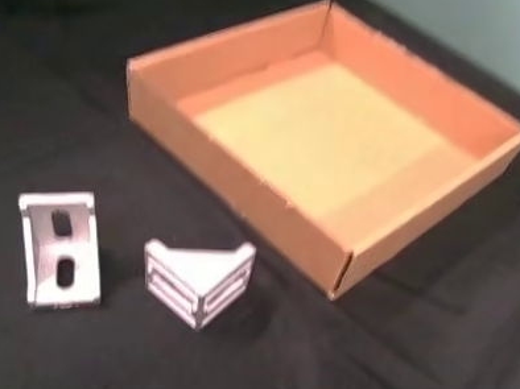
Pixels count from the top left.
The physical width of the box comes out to 208 millimeters.
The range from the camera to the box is 318 millimeters.
